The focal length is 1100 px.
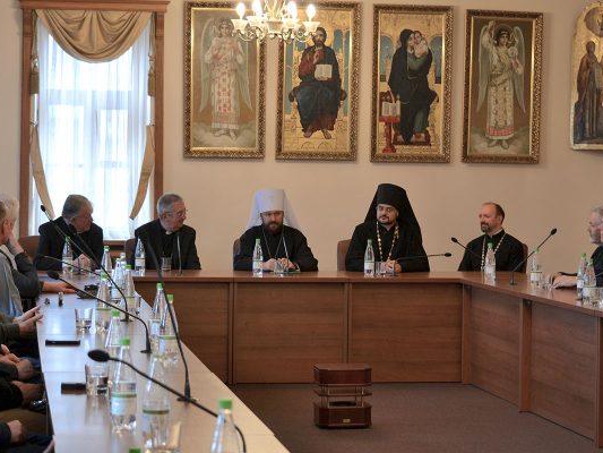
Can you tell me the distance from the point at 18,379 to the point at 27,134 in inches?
209

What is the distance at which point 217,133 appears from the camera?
1049 centimetres

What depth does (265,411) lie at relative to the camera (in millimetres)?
7105

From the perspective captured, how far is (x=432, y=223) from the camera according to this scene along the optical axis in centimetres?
1094

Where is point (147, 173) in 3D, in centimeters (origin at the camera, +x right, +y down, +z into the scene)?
(-145, -50, 1035)

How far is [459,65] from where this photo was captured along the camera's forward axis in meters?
10.9

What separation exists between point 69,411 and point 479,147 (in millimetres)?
7989

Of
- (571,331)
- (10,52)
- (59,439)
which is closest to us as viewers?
(59,439)

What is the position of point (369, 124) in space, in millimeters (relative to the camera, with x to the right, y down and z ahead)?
(665, -1003, 10743)

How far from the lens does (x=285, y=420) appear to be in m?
6.83

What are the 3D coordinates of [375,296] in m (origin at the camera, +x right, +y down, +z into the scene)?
(0.55, 0.52, 8.16)

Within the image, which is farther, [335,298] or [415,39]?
[415,39]

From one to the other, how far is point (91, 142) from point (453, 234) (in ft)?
12.0

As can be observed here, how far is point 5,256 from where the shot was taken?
21.8 feet

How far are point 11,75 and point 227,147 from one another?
2111 millimetres

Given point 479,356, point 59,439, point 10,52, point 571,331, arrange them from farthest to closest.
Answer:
point 10,52
point 479,356
point 571,331
point 59,439

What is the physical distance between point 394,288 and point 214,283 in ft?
4.38

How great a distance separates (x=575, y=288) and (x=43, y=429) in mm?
3943

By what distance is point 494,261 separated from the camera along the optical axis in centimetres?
941

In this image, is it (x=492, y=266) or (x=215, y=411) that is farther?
(x=492, y=266)

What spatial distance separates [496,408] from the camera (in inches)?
286

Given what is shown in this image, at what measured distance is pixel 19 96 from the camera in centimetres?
1026
